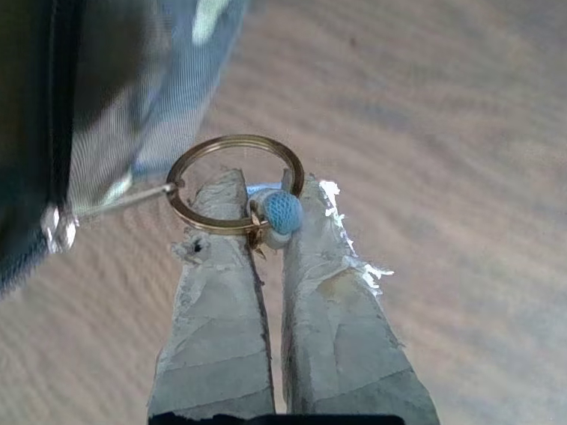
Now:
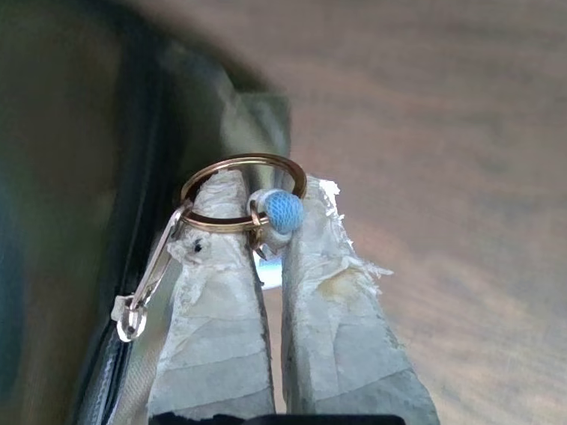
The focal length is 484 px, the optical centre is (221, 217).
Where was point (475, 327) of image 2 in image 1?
[455, 65]
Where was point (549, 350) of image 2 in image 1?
[529, 86]
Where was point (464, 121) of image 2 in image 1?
out of view
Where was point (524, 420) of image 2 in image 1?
[492, 166]
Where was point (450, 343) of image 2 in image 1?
[426, 86]
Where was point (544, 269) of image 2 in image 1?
out of view
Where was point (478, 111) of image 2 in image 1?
out of view
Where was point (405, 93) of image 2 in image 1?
out of view
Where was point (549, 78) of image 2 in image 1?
out of view
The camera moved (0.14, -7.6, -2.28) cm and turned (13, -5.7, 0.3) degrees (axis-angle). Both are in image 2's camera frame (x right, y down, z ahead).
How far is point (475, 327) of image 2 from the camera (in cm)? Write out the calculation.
In image 1: (455, 65)
Lens distortion: small
Without the rotation = (455, 65) rotated by (-13, 5.7, -0.3) degrees = (505, 173)
Shift in y = 173 - 327 = -154 px
Pixels from centre = 173 - 217 = -44 px
Depth = (focal length * move down - pixels from centre * move ahead) / shift = (484 * (-7.6) - (-44) * (-2.28)) / (-154) = (-3678.4 - 100.32) / (-154) = -3778.72 / (-154) = 24.5 cm
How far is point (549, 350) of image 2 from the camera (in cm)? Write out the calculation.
In image 1: (529, 86)
Lens distortion: small
Without the rotation = (529, 86) rotated by (-13, 5.7, -0.3) degrees = (588, 192)
Shift in y = 192 - 350 = -158 px
Pixels from centre = 192 - 217 = -25 px
Depth = (focal length * move down - pixels from centre * move ahead) / shift = (484 * (-7.6) - (-25) * (-2.28)) / (-158) = (-3678.4 - 57) / (-158) = -3735.4 / (-158) = 23.6 cm
